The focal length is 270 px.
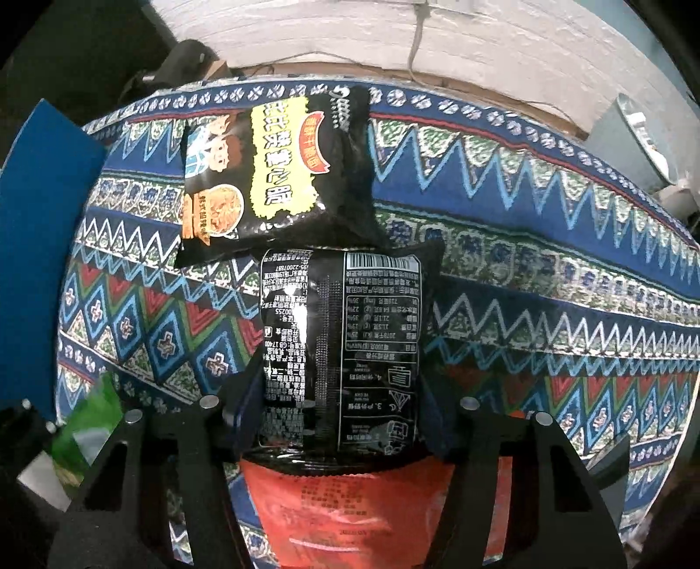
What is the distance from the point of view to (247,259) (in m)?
0.14

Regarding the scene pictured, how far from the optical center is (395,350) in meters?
0.10

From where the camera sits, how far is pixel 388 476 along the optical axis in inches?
3.68

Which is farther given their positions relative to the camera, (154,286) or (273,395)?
(154,286)

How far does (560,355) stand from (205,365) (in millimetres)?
202

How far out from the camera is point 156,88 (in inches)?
17.99

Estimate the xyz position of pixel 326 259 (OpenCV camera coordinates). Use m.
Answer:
(-0.005, -0.009, 0.106)

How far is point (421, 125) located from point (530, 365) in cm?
14.2

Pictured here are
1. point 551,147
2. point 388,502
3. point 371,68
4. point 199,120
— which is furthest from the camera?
point 371,68

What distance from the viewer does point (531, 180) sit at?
11.3 cm

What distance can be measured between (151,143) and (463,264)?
22.5cm

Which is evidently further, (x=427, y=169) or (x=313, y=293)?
(x=427, y=169)

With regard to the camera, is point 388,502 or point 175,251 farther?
point 175,251

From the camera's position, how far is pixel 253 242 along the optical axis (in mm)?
115

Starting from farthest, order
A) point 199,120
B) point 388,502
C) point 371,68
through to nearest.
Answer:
1. point 371,68
2. point 199,120
3. point 388,502

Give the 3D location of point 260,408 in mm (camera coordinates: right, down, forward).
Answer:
(-29, 46, 88)

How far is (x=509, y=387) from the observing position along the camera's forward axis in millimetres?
115

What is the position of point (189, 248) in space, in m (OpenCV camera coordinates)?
(-0.076, -0.018, 0.122)

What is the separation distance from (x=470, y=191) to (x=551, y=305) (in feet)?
0.25

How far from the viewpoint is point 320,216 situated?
11.0 cm

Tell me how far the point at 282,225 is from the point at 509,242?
112mm

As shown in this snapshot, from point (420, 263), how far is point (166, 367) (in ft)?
0.49

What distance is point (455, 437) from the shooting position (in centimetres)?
6.1
